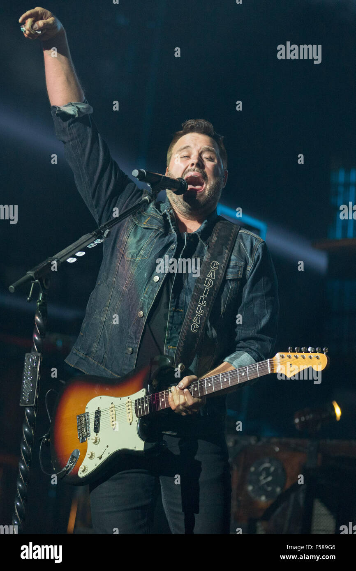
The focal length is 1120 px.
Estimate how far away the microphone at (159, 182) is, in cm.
484.8
